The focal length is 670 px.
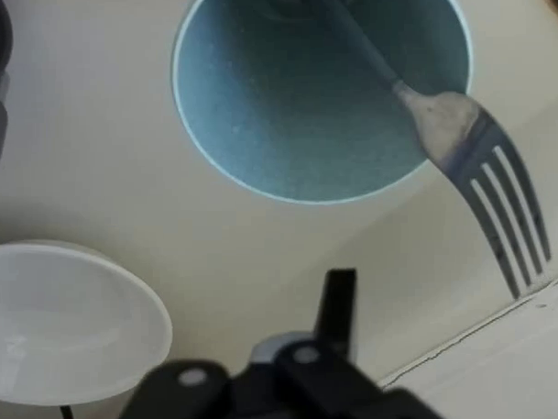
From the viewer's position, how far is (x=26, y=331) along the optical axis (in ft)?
1.44

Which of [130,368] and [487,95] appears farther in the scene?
[130,368]

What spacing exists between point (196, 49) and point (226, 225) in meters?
0.18

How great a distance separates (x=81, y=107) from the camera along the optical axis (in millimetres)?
342

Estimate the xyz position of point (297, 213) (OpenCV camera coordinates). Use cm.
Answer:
(1.1, 0.2, 38.3)

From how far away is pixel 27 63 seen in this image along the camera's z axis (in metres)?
0.33

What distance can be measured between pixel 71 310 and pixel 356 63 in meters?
0.26

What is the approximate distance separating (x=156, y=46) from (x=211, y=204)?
0.10 metres

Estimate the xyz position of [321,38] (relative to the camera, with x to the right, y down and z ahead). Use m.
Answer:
(0.019, -0.075, 0.296)

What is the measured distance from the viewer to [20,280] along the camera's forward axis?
41.2 cm

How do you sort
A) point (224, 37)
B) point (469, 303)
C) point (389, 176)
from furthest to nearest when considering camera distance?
point (469, 303), point (224, 37), point (389, 176)

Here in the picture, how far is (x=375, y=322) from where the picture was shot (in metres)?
0.36

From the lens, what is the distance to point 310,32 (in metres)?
0.30

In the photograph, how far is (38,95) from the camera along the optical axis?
1.109ft

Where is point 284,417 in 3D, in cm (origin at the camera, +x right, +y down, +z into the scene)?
(0.1, 3.5, 11.4)

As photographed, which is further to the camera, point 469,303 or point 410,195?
point 410,195

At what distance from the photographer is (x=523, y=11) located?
12.24 inches

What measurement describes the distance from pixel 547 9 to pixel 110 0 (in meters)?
0.20

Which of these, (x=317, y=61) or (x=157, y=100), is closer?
(x=317, y=61)

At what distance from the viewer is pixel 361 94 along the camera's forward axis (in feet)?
0.85

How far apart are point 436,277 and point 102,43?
7.67 inches

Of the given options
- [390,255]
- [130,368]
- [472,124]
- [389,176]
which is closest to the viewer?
[472,124]
